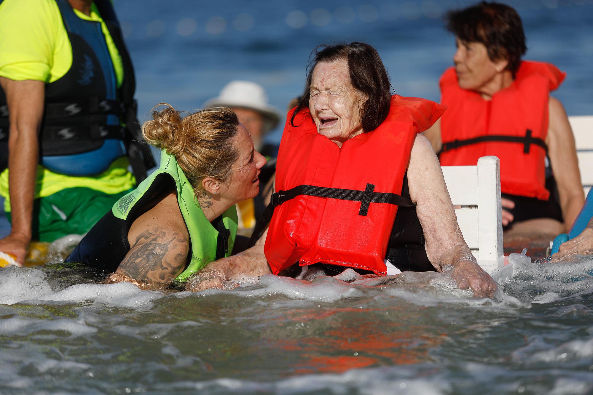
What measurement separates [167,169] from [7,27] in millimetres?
1792

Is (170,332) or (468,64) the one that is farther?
(468,64)

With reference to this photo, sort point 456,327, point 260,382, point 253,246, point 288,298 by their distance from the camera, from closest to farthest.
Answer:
point 260,382 → point 456,327 → point 288,298 → point 253,246

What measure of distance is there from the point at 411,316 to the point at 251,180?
190 centimetres

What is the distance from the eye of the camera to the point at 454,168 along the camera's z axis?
6879 millimetres

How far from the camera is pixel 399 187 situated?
20.4 feet

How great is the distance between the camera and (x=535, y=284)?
6168mm

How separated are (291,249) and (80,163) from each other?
236 cm

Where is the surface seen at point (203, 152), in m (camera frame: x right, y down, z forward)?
(-0.50, -0.25, 6.37)

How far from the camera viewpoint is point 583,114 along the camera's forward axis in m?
20.2

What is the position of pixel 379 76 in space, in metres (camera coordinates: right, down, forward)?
(0.45, -0.66, 6.39)

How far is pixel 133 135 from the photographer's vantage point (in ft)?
28.3

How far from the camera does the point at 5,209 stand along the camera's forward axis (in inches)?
324

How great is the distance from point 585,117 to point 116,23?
423 cm

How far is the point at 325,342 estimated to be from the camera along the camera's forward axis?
186 inches

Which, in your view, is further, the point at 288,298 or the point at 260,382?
the point at 288,298

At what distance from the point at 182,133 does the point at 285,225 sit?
29.5 inches

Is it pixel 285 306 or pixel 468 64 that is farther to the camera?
pixel 468 64

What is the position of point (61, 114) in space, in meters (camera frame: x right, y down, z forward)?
(-1.58, -0.56, 7.87)

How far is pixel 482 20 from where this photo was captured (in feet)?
30.6

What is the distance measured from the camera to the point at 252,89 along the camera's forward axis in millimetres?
12883

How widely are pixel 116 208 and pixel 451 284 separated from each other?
1975 millimetres

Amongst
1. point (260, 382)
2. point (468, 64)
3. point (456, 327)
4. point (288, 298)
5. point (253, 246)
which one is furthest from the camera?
point (468, 64)
